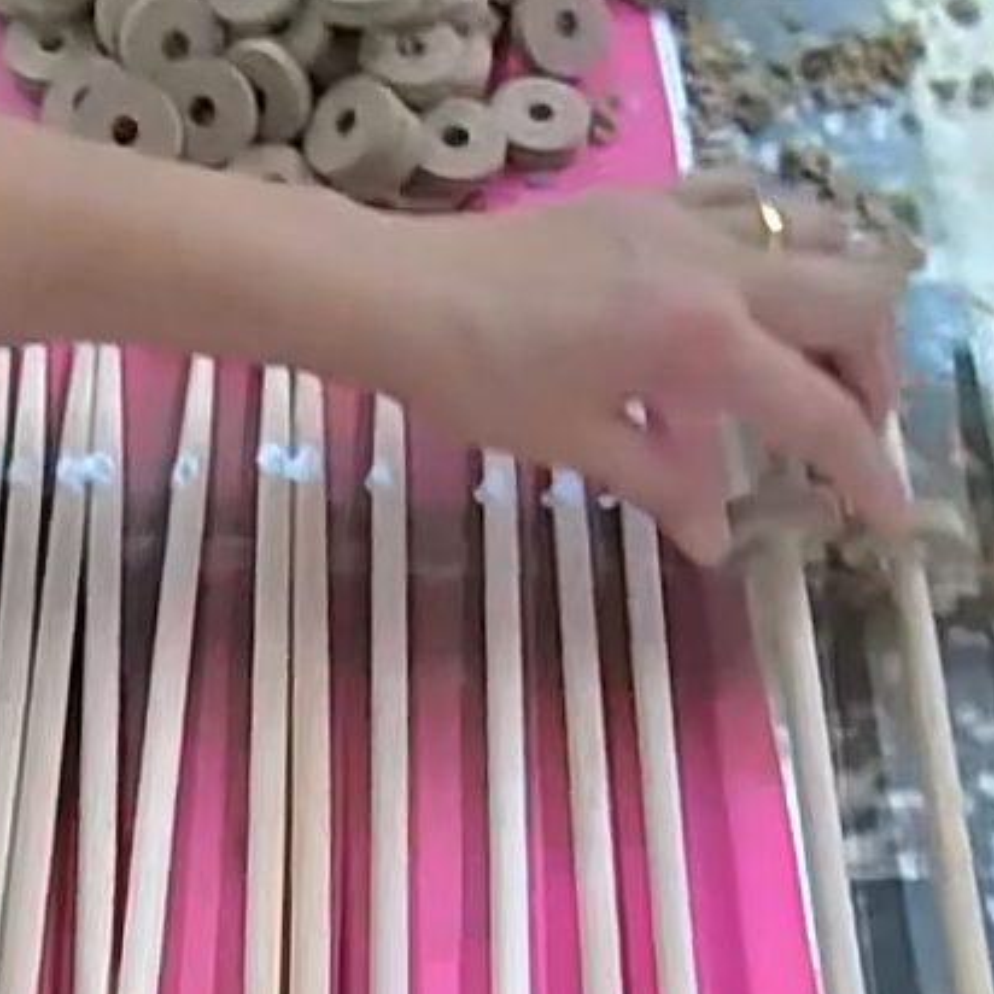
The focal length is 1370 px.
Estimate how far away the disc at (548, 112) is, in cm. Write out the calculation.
Edge pixels: (492, 110), (594, 110)
Real size ≈ 3.7 cm
Size in pixels = 594 − 492 = 102 px
Distance from the camera = focal length × real size / size in pixels = 1370 × 3.7 / 102 = 49.7 cm
